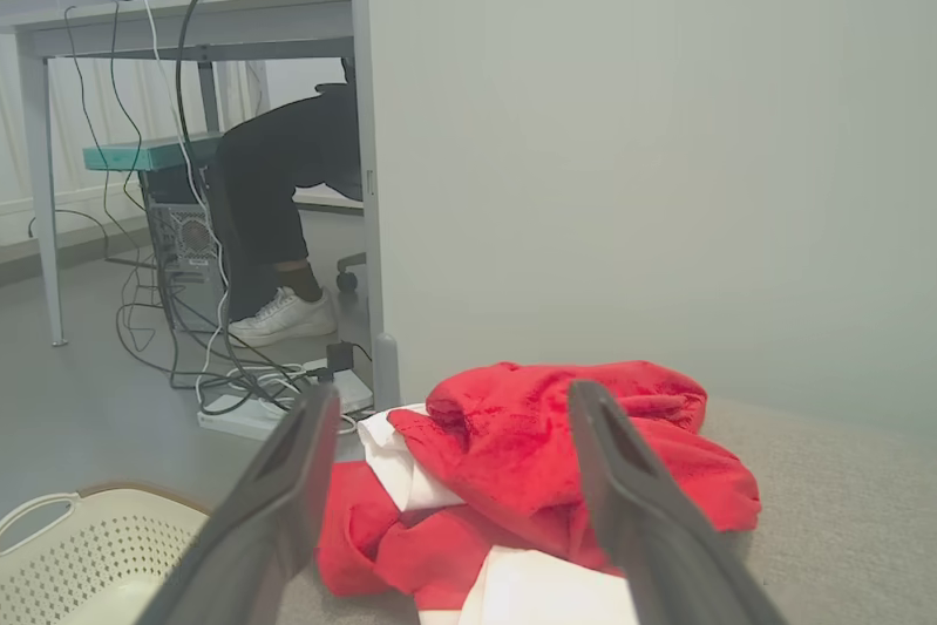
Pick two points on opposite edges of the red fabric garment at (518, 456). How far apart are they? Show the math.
Real size ≈ 11.1 cm
Opposite edges: (494, 366), (544, 552)
Size in the image = √((544 - 494)² + (552 - 366)²) = 193 px
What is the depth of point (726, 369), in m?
0.770
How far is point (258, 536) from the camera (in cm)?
7.3
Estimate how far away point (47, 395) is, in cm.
131.9
